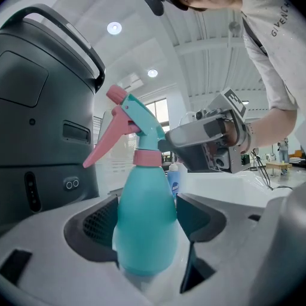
the pink collar at (147, 158) end-to-end length (cm) = 2.7
the pink collar at (147, 158) z-depth (cm) = 8.3
width across the pink collar at (147, 158) (cm) = 1.5
